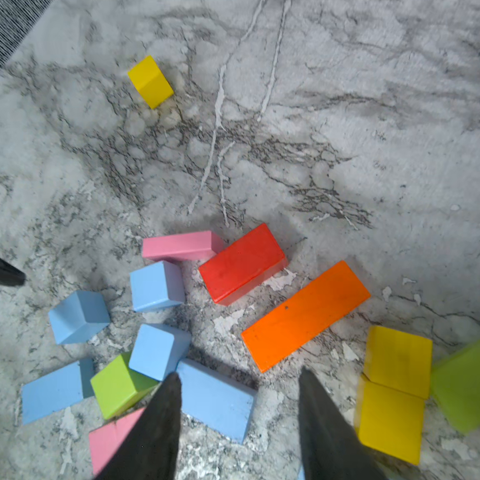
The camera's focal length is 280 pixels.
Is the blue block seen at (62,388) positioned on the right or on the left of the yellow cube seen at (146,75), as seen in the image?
Left.
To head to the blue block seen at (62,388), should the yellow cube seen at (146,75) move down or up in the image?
Down.
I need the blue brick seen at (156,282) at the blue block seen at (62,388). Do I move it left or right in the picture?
Left.
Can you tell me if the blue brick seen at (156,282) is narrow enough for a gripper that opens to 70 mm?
Yep.
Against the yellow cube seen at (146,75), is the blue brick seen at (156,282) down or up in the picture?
Down.
